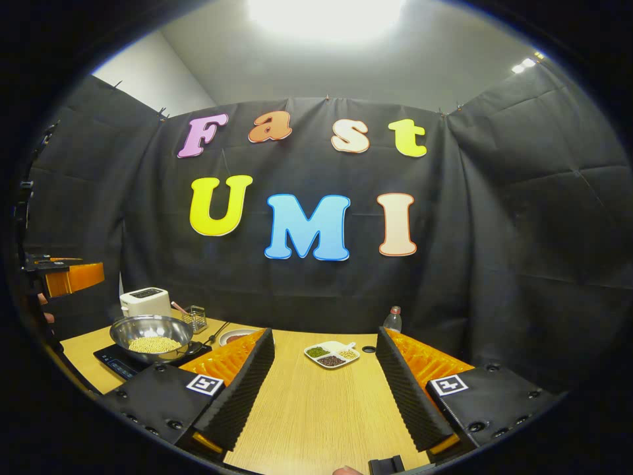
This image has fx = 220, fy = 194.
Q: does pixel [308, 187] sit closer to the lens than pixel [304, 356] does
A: no
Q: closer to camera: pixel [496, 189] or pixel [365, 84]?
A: pixel [496, 189]
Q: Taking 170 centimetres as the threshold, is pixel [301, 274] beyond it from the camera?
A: no
